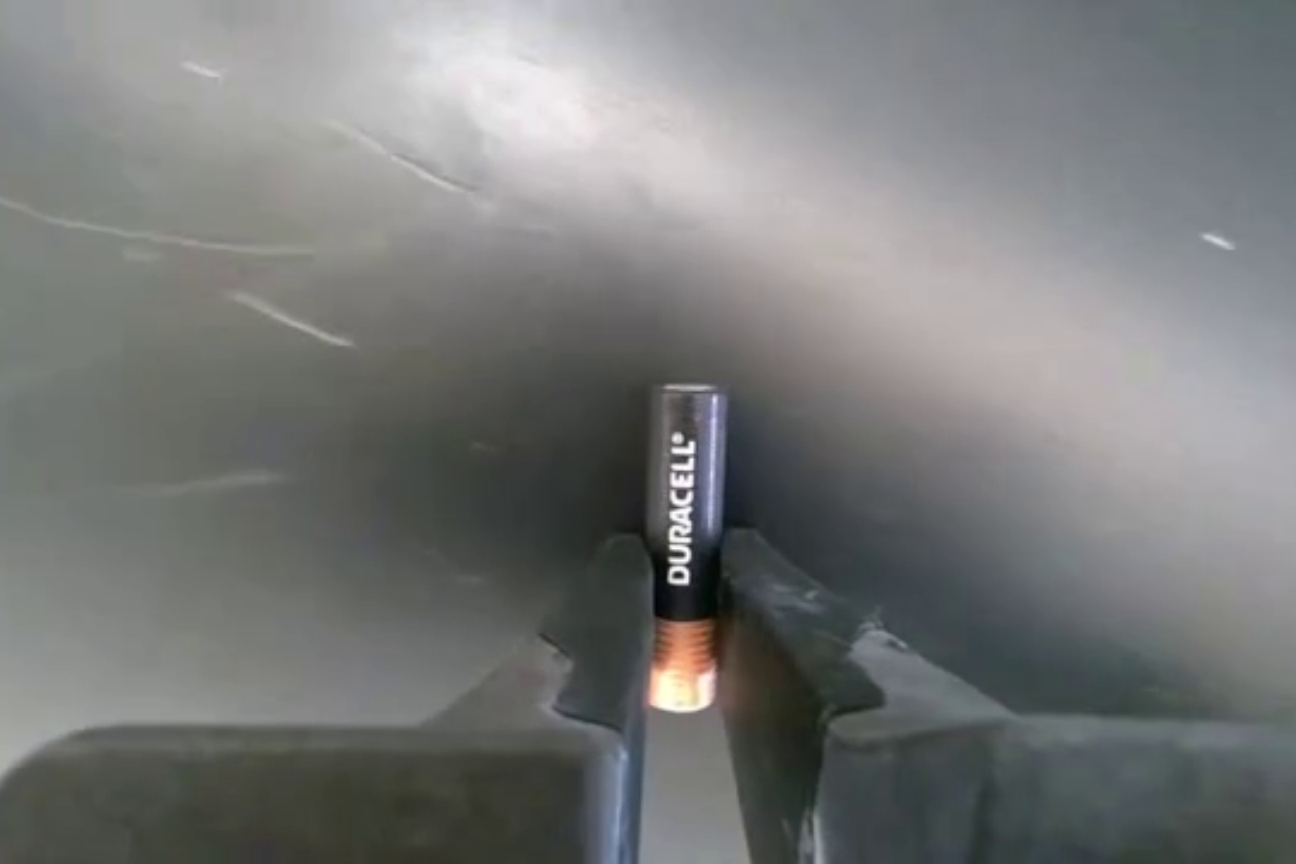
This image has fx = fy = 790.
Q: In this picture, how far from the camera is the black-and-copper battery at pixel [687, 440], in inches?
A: 4.0 inches, roughly.
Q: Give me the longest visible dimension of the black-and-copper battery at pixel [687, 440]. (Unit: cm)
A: About 4.3 centimeters.
